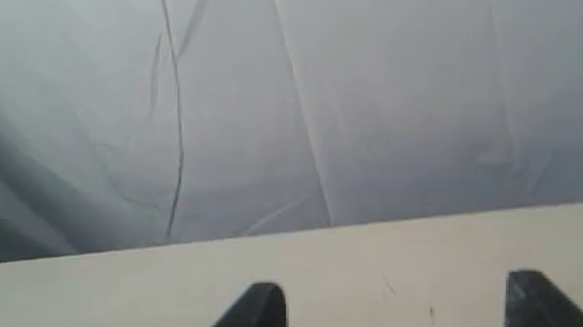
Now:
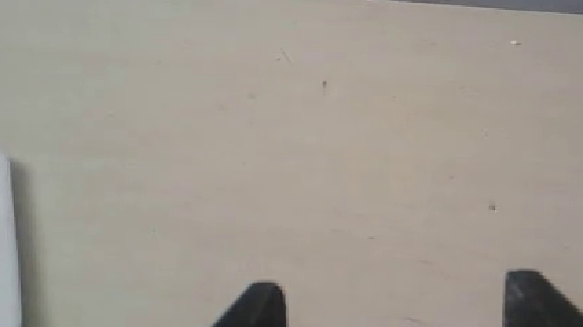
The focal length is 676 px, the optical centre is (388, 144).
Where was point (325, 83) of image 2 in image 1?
[430, 312]
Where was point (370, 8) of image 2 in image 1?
[461, 226]
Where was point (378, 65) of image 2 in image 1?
[478, 284]
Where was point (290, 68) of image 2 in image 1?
[395, 301]
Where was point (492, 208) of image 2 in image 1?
out of view
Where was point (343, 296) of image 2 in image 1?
out of view
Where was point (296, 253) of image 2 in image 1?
out of view
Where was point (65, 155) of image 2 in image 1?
out of view
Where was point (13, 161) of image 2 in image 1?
out of view
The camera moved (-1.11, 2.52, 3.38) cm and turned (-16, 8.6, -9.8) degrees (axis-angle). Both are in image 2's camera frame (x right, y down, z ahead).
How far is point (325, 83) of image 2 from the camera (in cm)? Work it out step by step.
Same point in image 1: (430, 312)
Lens distortion: small
Corrected for the turn = (430, 312) rotated by (16, -8.6, 9.8) degrees = (316, 117)
Shift in y = 117 - 83 = 34 px
Pixels from centre = 117 - 144 = -27 px
Depth = (focal length · move down - pixels from centre · move ahead) / shift = (676 · 2.52 - (-27) · 3.38) / 34 = (1703.52 - (-91.26)) / 34 = 1794.78 / 34 = 52.8 cm
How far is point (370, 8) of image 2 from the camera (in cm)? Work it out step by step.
Same point in image 1: (461, 226)
Lens distortion: small
Corrected for the turn = (461, 226) rotated by (16, -8.6, 9.8) degrees = (360, 39)
Shift in y = 39 - 8 = 31 px
Pixels from centre = 39 - 144 = -105 px
Depth = (focal length · move down - pixels from centre · move ahead) / shift = (676 · 2.52 - (-105) · 3.38) / 31 = (1703.52 - (-354.9)) / 31 = 2058.42 / 31 = 66.4 cm
